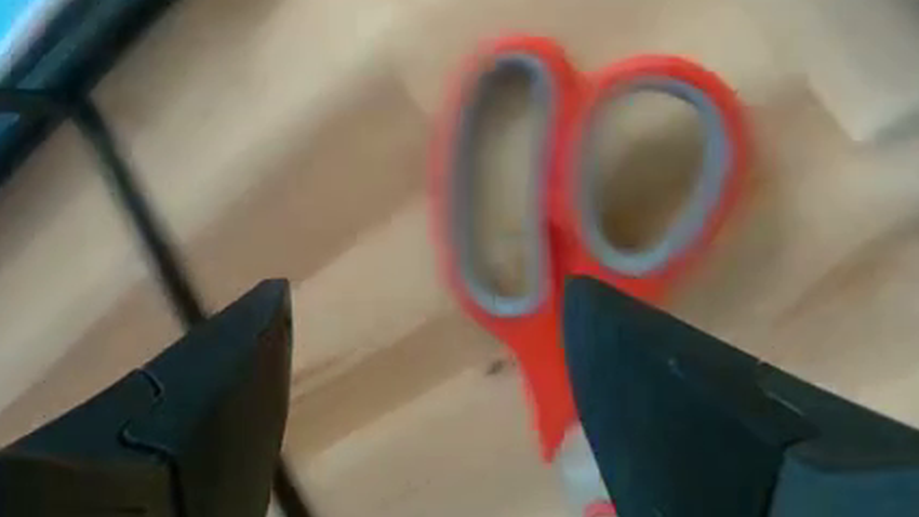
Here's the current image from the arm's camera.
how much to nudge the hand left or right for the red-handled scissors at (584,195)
right by 1.5 inches
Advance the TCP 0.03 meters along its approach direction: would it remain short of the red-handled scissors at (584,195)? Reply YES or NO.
YES
